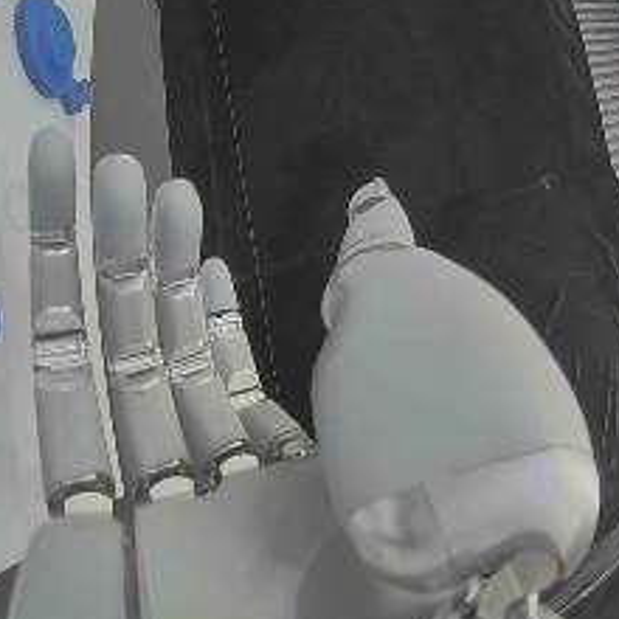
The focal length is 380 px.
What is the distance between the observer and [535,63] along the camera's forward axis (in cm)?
95.6

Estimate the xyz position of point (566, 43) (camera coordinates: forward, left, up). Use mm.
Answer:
(971, -886, 699)

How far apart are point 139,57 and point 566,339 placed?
1.11 m

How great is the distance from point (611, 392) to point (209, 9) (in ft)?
4.85

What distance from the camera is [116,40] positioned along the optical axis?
35.6 centimetres

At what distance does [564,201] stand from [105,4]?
116.5 centimetres

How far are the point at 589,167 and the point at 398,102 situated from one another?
0.66 m

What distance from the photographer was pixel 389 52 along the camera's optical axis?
92.8 centimetres

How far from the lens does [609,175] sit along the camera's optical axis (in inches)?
38.05

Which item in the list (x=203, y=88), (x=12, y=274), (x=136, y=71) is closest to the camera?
(x=12, y=274)

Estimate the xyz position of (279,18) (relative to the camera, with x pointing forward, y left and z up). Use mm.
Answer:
(913, 89, 636)

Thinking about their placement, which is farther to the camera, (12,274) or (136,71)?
(136,71)

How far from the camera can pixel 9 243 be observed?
0.16m

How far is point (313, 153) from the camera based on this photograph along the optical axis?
3.018ft

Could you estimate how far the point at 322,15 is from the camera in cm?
91.8

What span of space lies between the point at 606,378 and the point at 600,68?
93.8 centimetres

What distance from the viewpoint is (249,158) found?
0.91 m

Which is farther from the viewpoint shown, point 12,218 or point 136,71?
point 136,71

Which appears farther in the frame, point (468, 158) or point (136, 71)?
point (468, 158)

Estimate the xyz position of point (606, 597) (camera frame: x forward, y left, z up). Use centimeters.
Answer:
(83.5, -86.8, -74.8)

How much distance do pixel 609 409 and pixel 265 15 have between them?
53.37 inches

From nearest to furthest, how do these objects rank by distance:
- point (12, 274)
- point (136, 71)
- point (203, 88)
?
1. point (12, 274)
2. point (136, 71)
3. point (203, 88)

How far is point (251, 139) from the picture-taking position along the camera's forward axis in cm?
91.5
